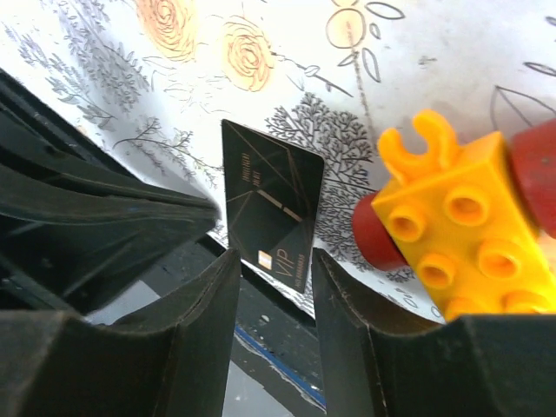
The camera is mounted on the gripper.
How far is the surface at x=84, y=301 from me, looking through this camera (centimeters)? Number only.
16.1

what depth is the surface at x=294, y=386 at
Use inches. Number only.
9.9

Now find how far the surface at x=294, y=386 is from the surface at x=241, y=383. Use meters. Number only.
0.090

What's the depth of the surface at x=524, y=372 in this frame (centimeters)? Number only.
3.0

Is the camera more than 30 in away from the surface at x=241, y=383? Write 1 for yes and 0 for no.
0

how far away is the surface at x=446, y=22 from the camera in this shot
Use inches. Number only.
3.4

